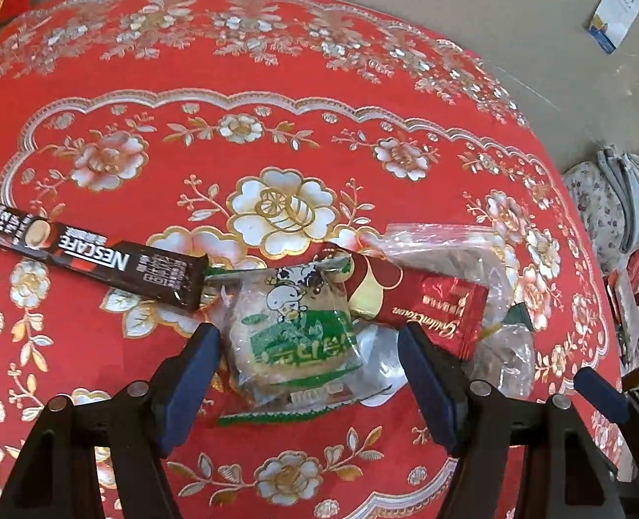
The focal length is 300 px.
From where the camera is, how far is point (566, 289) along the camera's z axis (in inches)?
9.29

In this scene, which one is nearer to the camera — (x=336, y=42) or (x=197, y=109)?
(x=197, y=109)

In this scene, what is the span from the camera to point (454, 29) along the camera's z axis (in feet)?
1.381

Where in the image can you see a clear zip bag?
(447, 249)

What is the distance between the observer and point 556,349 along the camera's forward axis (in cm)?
19.8

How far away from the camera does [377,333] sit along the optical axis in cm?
13.0

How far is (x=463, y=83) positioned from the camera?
0.343 m

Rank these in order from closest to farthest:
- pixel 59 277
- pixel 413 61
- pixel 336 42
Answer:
pixel 59 277 → pixel 336 42 → pixel 413 61

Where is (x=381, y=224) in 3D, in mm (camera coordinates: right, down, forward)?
(38, -21, 183)

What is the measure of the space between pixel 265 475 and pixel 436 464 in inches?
3.68

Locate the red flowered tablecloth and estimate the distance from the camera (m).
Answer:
[275,86], 0.207 m

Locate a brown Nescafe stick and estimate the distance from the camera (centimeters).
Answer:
[92,259], 10.9 centimeters

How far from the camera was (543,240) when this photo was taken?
24.9 centimetres

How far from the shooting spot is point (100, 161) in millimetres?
137

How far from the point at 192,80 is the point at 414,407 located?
259 mm

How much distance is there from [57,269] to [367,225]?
0.174m

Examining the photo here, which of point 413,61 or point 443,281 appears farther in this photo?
point 413,61

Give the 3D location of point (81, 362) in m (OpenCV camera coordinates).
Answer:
(-0.104, 0.047, 0.099)

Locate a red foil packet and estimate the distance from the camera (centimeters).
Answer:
(423, 308), 12.6 centimeters

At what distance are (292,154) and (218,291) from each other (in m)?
0.098

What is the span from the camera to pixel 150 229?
5.31 inches
